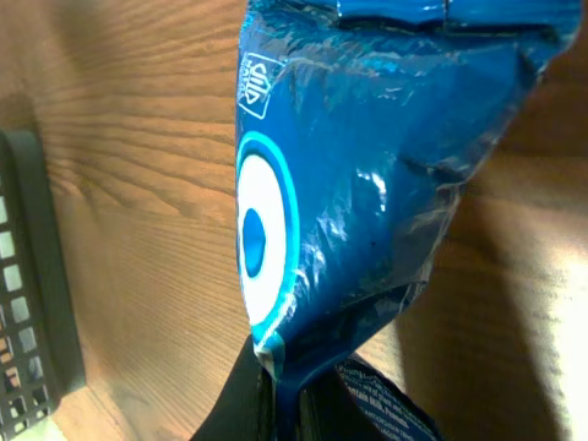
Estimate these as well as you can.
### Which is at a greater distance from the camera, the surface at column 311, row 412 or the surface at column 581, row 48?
the surface at column 581, row 48

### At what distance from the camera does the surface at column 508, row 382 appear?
12.6 centimeters

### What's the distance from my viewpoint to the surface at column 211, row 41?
18.5 centimeters

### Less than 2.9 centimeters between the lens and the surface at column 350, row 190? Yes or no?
no

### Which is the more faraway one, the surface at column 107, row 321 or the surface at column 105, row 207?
the surface at column 107, row 321

